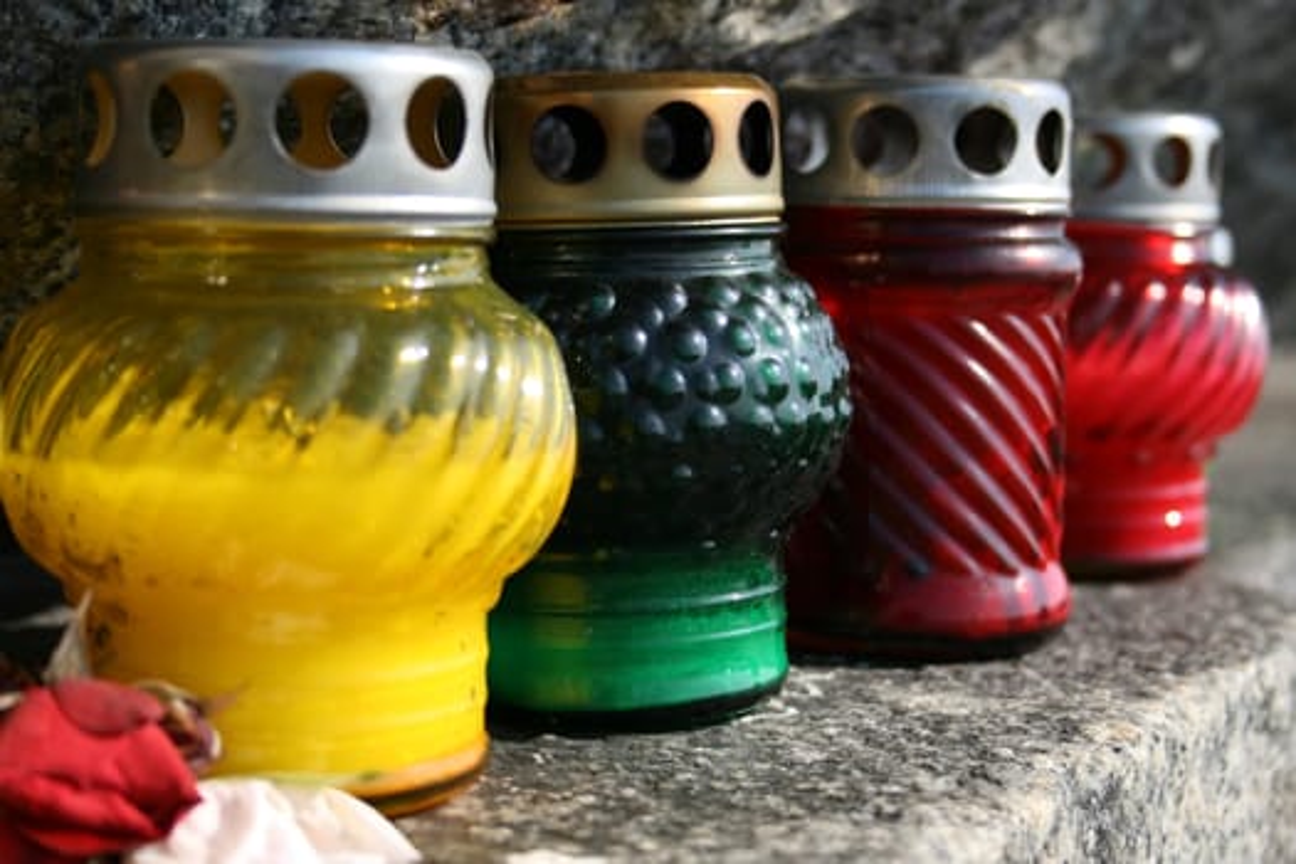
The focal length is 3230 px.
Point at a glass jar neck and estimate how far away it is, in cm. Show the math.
Location: (280, 257)
Opposite edges: (82, 248), (487, 262)
Size in the image = sqrt((487 - 82)^2 + (262 - 248)^2) = 405 px
Actual size: about 6.7 cm
Distance = focal length * actual size / size in the image = 3230 * 6.7 / 405 = 53.4 cm
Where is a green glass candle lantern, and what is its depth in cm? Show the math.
Location: (662, 396)
Opposite edges: (657, 75), (662, 722)
Size in the image = sqrt((662 - 657)^2 + (722 - 75)^2) = 647 px
Actual size: about 11.9 cm
Distance = focal length * actual size / size in the image = 3230 * 11.9 / 647 = 59.4 cm
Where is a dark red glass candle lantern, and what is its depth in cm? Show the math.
Location: (936, 359)
Opposite edges: (931, 77), (936, 655)
Size in the image = sqrt((936 - 931)^2 + (655 - 77)^2) = 578 px
Actual size: about 11.7 cm
Distance = focal length * actual size / size in the image = 3230 * 11.7 / 578 = 65.4 cm
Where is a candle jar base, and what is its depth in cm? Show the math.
Location: (319, 687)
Opposite edges: (87, 628), (482, 731)
Size in the image = sqrt((482 - 87)^2 + (731 - 628)^2) = 408 px
Actual size: about 6.9 cm
Distance = focal length * actual size / size in the image = 3230 * 6.9 / 408 = 54.6 cm
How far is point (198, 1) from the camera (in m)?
0.590
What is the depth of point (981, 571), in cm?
66.0
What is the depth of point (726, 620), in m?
0.605
